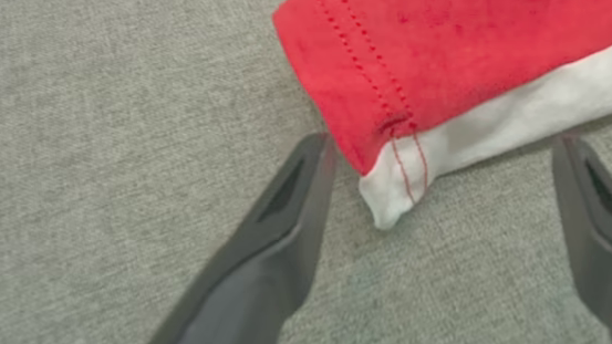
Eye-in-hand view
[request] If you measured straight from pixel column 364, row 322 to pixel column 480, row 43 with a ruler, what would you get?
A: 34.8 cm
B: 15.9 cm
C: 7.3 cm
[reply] C
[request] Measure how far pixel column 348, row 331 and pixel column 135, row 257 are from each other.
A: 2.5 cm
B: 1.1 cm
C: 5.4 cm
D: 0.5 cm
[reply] C
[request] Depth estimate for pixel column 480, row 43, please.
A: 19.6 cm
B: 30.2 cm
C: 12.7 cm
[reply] C
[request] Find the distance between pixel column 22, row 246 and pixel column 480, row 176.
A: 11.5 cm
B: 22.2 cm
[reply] A
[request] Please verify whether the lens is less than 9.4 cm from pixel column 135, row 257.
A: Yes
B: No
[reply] B
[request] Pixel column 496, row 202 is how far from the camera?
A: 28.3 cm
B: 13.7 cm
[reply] B
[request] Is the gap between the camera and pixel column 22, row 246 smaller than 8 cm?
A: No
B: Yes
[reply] A
